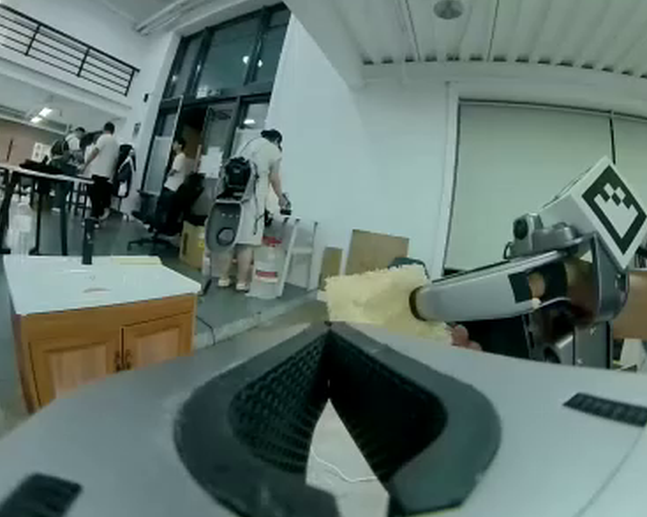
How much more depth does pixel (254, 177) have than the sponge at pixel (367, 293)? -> It's 6.5 feet deeper.
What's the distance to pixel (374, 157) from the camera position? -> Maybe 8.8 feet.
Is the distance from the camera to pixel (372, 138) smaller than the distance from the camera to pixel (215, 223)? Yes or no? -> No
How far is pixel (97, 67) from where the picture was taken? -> The depth is 12.6 feet.
